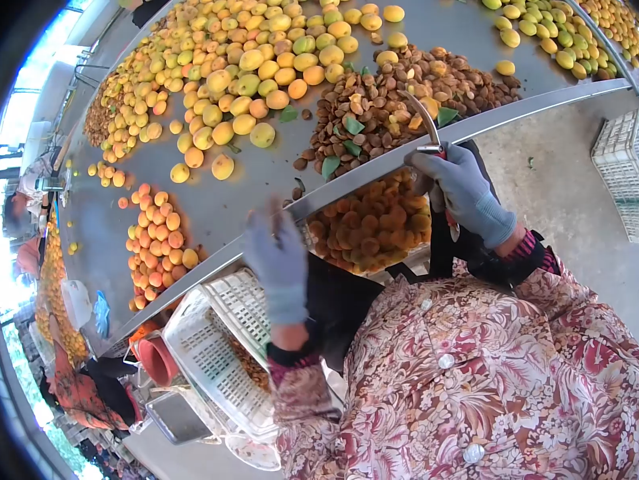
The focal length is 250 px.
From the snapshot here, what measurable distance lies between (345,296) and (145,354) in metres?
0.985

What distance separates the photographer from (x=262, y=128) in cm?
37.8

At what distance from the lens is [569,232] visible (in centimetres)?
52.5

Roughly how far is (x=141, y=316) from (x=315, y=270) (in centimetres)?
51.4

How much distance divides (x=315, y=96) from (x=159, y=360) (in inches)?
44.66

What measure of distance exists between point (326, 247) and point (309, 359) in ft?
1.266

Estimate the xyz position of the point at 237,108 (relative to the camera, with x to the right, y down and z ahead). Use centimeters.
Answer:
(-15.4, -23.7, 38.5)

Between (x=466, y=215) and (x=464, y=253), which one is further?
(x=464, y=253)

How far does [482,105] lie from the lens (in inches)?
11.11

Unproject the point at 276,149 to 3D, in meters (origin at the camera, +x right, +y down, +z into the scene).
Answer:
(-0.078, -0.159, 0.410)

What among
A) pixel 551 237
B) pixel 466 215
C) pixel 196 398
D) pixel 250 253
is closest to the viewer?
pixel 466 215

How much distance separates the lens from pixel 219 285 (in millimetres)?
717

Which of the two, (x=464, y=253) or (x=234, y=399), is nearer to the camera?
(x=464, y=253)

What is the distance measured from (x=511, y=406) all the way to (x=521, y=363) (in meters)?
0.043

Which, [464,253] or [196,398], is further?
[196,398]

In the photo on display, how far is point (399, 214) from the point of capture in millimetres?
518

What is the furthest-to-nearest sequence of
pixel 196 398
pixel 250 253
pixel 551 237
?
pixel 196 398
pixel 551 237
pixel 250 253

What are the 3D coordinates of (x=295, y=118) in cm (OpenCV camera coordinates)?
(-4.7, -21.1, 39.1)

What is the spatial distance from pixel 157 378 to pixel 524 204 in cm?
163.4

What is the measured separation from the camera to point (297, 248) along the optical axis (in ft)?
0.910

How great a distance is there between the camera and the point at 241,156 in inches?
16.94

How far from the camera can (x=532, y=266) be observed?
18.9 centimetres

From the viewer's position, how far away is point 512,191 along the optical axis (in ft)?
1.986
